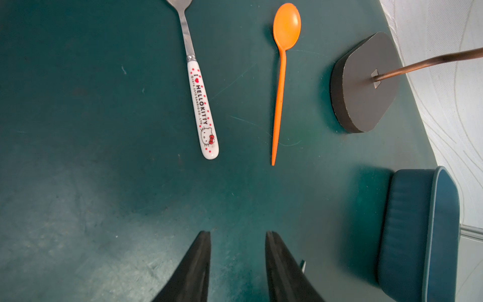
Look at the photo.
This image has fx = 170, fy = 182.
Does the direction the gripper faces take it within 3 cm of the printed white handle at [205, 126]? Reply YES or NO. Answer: NO
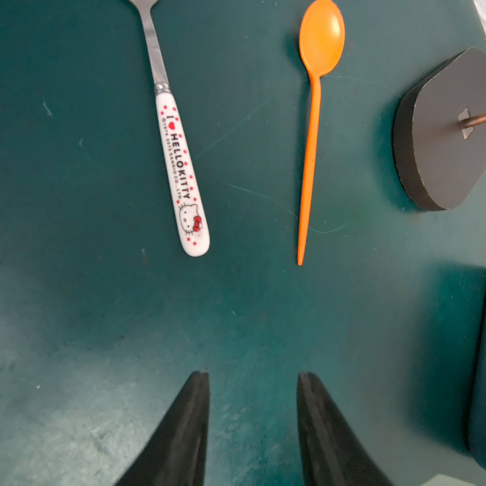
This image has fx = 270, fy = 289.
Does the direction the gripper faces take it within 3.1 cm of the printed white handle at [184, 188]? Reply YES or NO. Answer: NO
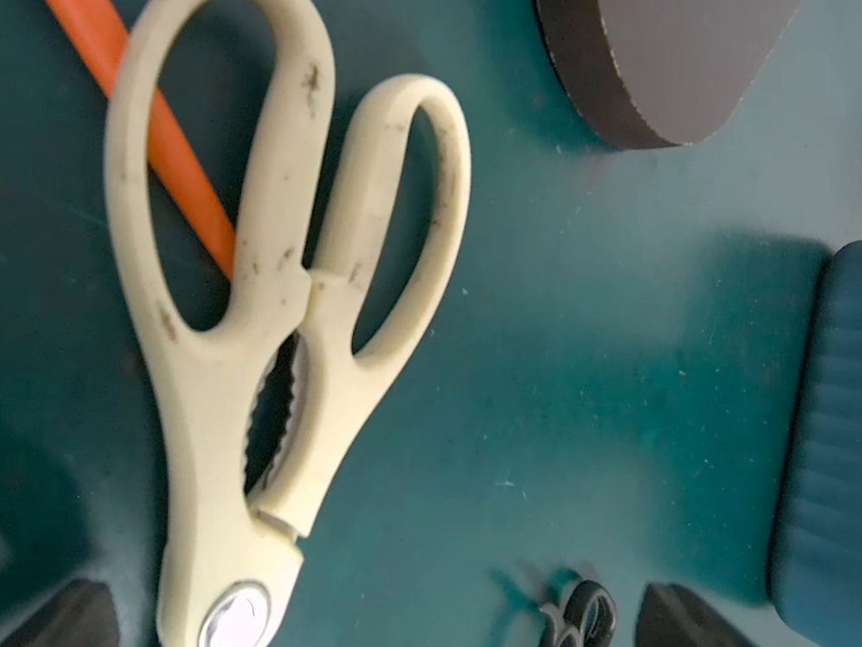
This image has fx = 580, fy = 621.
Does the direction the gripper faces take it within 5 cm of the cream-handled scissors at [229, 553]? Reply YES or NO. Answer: YES
